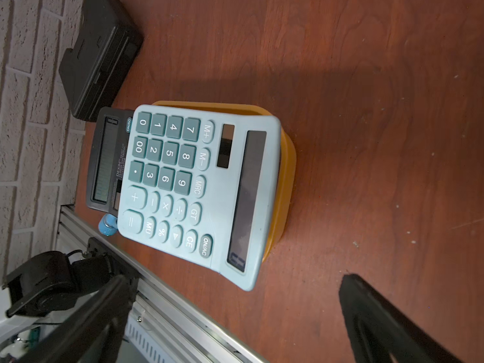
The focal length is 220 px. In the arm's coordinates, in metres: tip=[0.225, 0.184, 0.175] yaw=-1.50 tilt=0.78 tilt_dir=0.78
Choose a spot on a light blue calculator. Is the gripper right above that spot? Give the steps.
Light blue calculator: at (203, 160)
Spot straight below the gripper: (323, 229)
Offset right in the image ≈ -0.082 m
Offset up in the image ≈ 0.064 m
Image right, in the arm's axes = (cos(yaw), sin(yaw)) = (cos(-1.50), sin(-1.50)) = (0.071, -0.997)
Image up, in the arm's axes = (-sin(yaw), cos(yaw)) = (0.997, 0.071)
Move = offset right × image right + offset up × image up = -0.082 × (0.071, -0.997) + 0.064 × (0.997, 0.071) = (0.058, 0.086) m
Goal = tip + move = (0.225, 0.184) + (0.058, 0.086) = (0.283, 0.270) m
Length of the move = √(0.058² + 0.086²) = 0.104 m
Lined up (within 0.02 m)? 0.104 ≥ 0.02, so no
